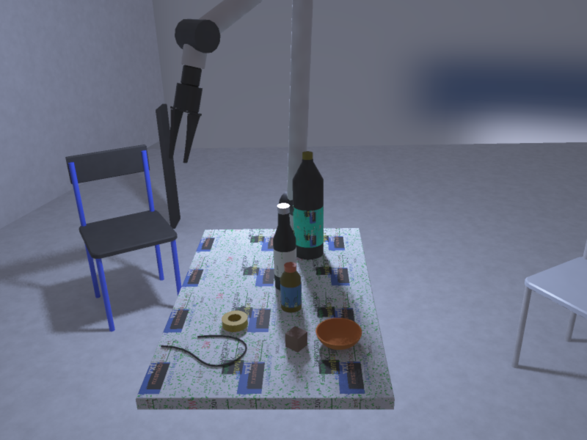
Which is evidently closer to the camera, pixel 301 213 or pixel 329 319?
pixel 329 319

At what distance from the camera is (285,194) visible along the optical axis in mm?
1658

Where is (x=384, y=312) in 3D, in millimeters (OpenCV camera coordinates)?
(492, 504, 2909)

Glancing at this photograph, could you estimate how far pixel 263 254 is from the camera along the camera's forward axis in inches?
63.15

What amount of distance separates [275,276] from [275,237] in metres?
0.113

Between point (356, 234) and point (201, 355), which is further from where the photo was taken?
point (356, 234)

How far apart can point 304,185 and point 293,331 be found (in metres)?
0.444

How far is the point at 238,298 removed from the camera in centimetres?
138.1

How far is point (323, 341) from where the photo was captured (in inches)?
45.73

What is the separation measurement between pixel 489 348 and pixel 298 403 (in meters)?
1.840

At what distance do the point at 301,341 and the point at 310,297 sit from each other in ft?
0.702

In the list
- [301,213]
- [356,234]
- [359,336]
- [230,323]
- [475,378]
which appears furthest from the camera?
[475,378]

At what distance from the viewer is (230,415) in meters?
2.248

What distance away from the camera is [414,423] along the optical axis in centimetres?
218.3

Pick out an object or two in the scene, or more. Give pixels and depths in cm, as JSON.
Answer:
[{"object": "bottle", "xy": [308, 209], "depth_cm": 149.9}, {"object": "bowl", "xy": [338, 333], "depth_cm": 123.0}, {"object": "block", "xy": [296, 339], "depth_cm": 116.5}]

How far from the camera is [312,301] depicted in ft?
4.474

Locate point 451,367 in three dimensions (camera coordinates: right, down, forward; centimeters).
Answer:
(73.4, 68.6, 248.8)

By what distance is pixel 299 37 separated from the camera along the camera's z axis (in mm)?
1459
